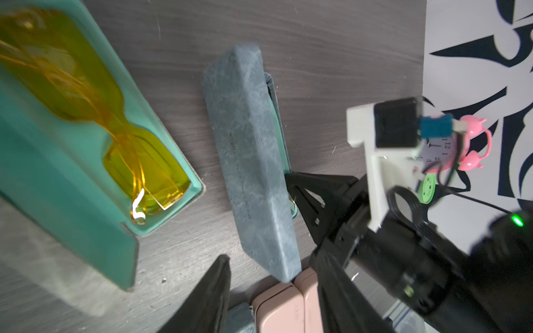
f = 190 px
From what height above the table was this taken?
19.9 centimeters.
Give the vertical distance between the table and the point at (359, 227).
12.3 centimeters.
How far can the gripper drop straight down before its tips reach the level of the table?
12.4 centimeters.
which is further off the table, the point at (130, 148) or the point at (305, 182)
The point at (305, 182).
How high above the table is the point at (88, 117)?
2.0 centimeters.
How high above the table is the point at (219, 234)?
0.0 centimeters.
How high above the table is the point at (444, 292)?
16.7 centimeters.
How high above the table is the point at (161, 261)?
0.0 centimeters.
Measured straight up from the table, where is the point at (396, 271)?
14.4 centimeters.
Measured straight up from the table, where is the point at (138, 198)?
2.0 centimeters.
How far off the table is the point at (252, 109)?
8.9 centimeters.
